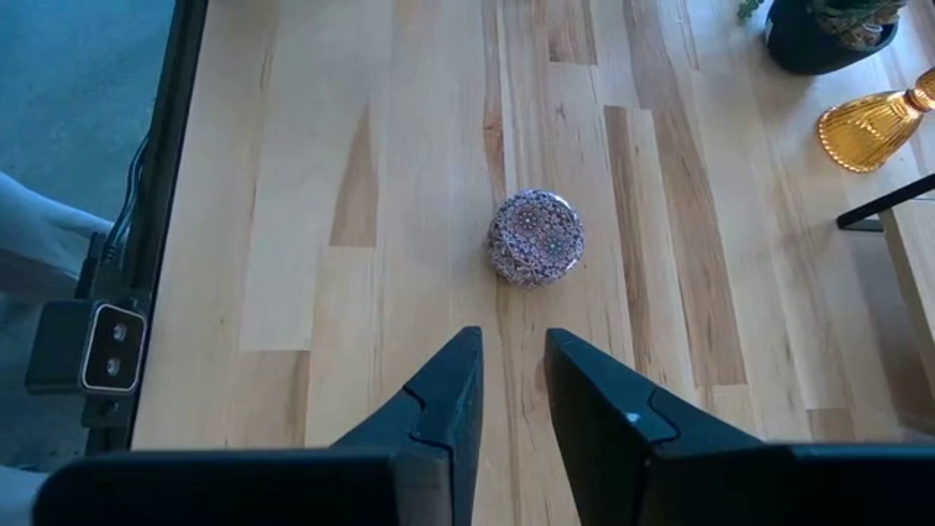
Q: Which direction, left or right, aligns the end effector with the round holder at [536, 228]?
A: right
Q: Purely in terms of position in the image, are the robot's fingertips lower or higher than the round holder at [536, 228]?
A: lower
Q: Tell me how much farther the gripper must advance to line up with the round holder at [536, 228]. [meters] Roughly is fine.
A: 0.20m
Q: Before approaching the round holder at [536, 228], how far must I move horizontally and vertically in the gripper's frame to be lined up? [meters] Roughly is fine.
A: 0.03m to the right, then 0.03m down
